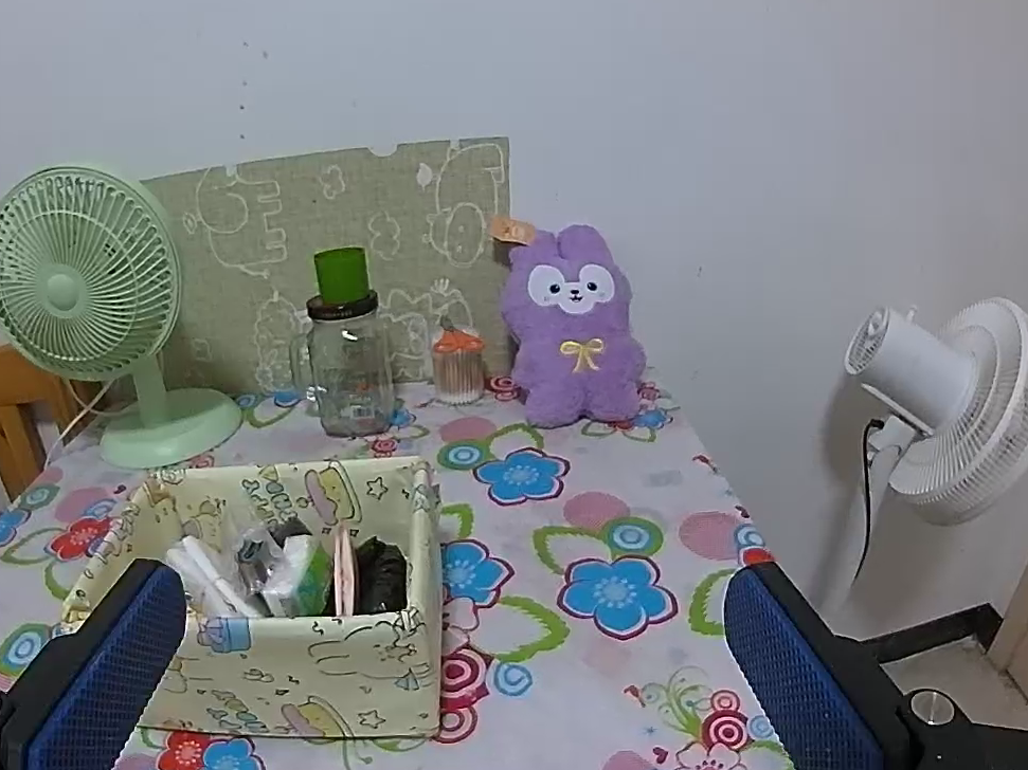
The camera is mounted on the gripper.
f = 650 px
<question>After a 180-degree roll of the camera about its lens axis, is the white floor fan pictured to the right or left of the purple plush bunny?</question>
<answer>left</answer>
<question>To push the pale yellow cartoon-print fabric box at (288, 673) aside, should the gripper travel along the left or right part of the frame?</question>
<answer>left</answer>
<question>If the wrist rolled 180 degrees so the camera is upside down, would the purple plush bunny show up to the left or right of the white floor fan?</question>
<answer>right</answer>
